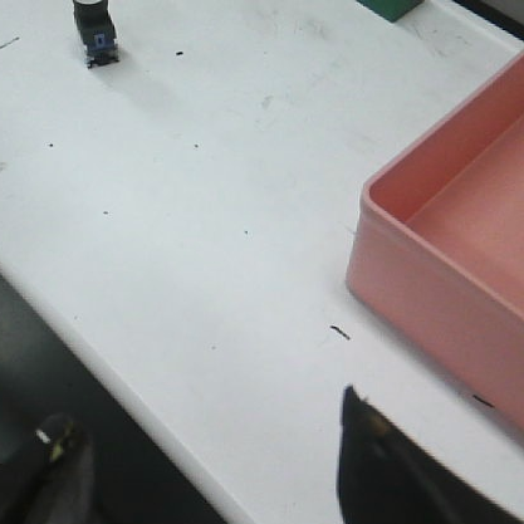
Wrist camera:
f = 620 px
The off-center distance of the pink bin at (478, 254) from the gripper centerline is 7.7 inches right.
